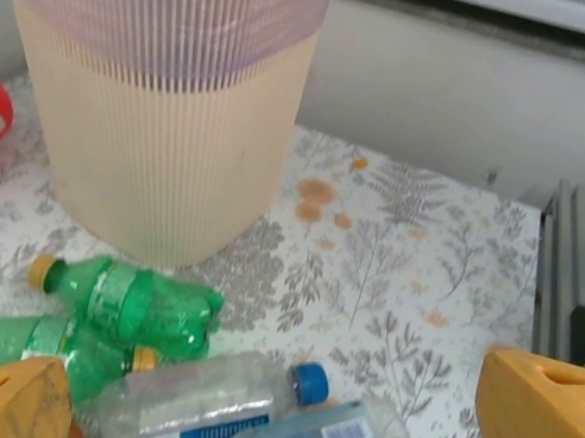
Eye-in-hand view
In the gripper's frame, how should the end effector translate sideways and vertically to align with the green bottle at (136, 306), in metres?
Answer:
The alignment correction needed for the green bottle at (136, 306) in the end effector's frame is 0.102 m left and 0.199 m down.
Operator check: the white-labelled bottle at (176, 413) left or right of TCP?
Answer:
From the hand's current position, the white-labelled bottle at (176, 413) is to the left.
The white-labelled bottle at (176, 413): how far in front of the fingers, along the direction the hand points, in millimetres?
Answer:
Along the gripper's pointing direction, the white-labelled bottle at (176, 413) lies ahead of the fingertips by 193 mm.
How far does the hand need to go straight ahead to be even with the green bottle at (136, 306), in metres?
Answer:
Counting only the direction the gripper points, the green bottle at (136, 306) is ahead of the jaw tips by 0.269 m.
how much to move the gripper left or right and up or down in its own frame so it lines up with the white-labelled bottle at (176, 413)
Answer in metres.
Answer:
The sideways and vertical offset from the gripper's axis to the white-labelled bottle at (176, 413) is 0.061 m left and 0.228 m down.
